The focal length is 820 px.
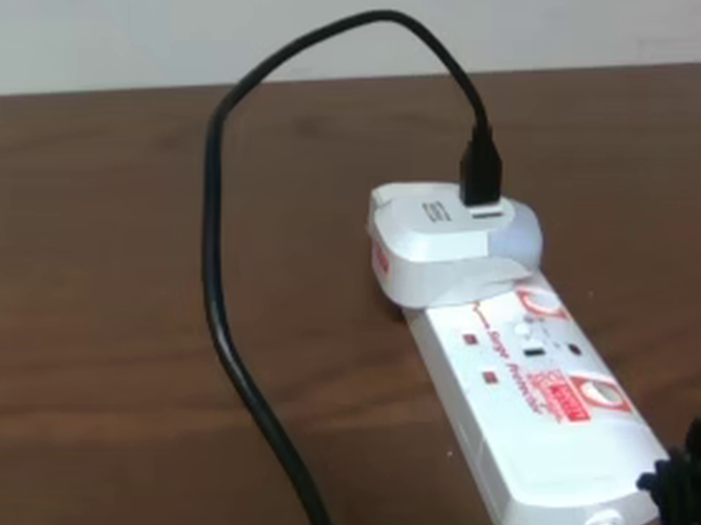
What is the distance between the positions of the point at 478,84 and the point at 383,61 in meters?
0.074

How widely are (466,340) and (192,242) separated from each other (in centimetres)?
16.2

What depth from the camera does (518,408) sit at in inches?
12.46

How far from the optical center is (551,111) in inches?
23.16

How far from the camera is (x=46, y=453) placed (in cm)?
31.1

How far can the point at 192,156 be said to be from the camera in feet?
1.677

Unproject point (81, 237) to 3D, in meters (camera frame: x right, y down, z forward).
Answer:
(-0.147, -0.013, 0.433)

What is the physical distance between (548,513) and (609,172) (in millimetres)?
281

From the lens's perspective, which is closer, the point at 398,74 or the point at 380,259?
the point at 380,259

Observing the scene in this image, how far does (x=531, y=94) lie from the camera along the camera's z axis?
0.614 metres

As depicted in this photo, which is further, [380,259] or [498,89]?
[498,89]

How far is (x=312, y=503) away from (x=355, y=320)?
0.350ft

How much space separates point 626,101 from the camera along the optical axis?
0.609 meters

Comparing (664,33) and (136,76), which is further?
(664,33)

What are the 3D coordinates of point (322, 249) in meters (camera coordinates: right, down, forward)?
(-0.016, -0.007, 0.430)

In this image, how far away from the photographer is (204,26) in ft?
1.916

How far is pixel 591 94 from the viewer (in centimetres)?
61.6
